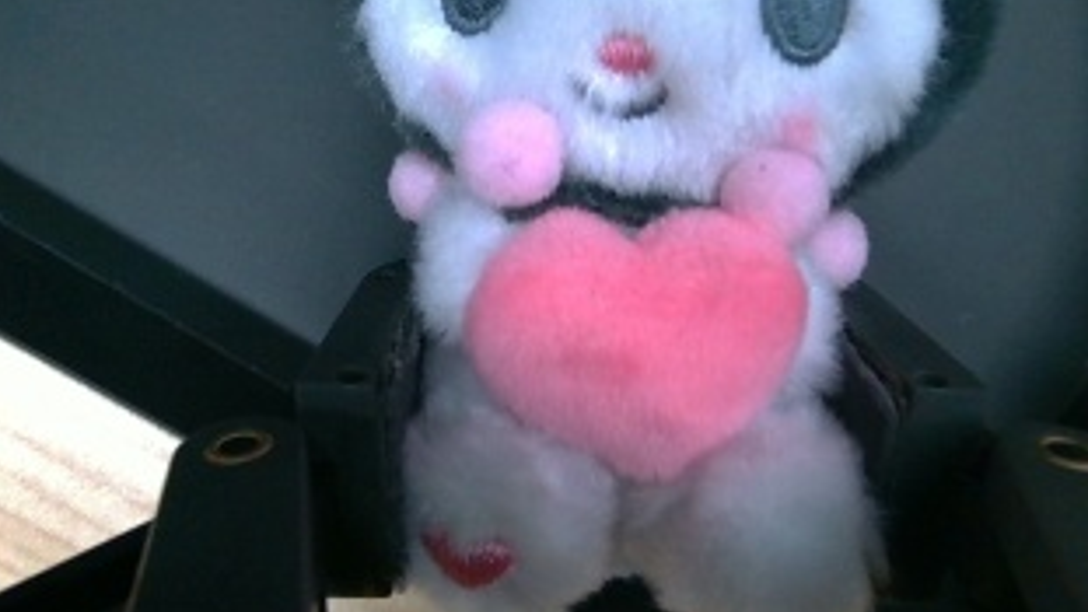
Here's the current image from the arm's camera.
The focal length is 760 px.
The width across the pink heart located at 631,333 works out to 25 mm.
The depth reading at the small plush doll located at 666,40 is 60 mm.
